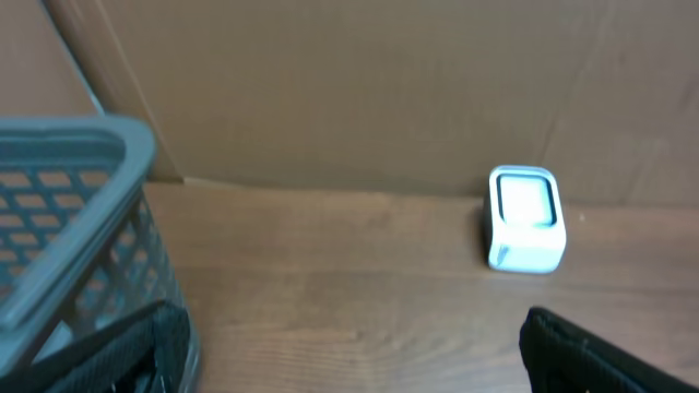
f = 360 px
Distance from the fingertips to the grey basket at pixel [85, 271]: 17.2cm.
